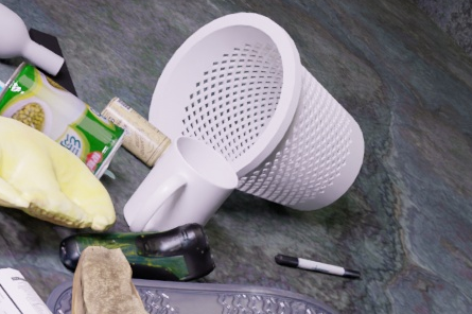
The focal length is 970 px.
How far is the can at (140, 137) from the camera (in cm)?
105.5
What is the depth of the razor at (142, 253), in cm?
85.7
